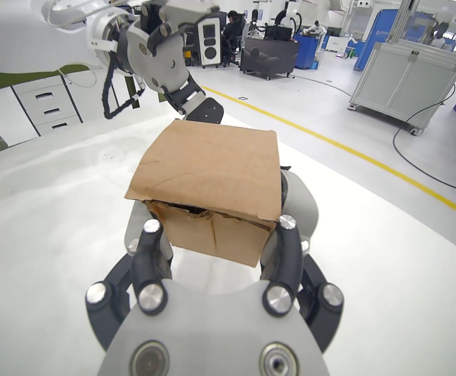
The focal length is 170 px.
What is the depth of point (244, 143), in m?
0.107
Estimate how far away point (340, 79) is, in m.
3.466
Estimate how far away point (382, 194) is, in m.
1.159
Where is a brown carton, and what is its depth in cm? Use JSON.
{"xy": [211, 183], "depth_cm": 8.6}
